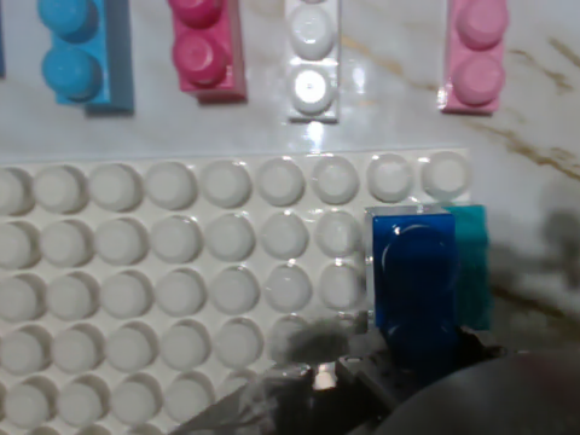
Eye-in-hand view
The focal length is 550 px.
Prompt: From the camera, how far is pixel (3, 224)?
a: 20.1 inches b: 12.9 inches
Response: b

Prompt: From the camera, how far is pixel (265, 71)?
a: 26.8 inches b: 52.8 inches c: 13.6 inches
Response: c

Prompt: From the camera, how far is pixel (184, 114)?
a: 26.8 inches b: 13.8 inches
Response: b

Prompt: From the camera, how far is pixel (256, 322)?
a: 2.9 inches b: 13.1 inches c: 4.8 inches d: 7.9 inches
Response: b

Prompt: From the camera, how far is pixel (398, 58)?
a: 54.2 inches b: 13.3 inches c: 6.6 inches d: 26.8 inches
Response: b

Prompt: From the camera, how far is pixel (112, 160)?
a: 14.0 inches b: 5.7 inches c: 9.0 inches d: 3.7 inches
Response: a

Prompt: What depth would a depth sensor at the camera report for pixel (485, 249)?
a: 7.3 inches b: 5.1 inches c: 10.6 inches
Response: c

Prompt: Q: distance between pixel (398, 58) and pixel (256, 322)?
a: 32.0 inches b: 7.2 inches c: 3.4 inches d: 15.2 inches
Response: b

